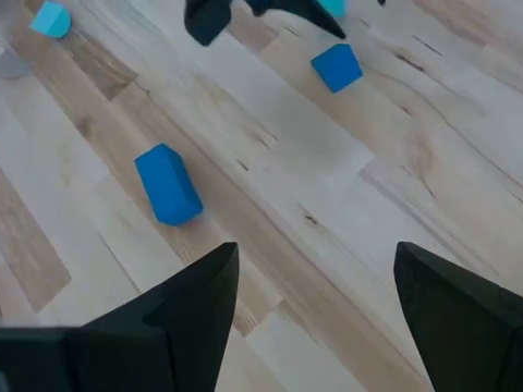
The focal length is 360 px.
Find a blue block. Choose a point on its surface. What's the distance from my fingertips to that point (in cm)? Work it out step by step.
Where the fingertips would meet: at (319, 261), depth ≈ 10.9 cm
Blue block: at (175, 201), depth ≈ 28.1 cm
Ahead = object depth − fingertip depth = 28.1 − 10.9 = 17.2 cm
Right of the fingertips ≈ -9.7 cm
Down from the fingertips ≈ -1.8 cm
Straight-line distance = √(ahead² + right² + down²) = √(17.2² + (-9.7)² + (-1.8)²) = 19.8 cm
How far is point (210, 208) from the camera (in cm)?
30.5
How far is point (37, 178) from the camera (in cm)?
35.3
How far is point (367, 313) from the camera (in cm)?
25.9
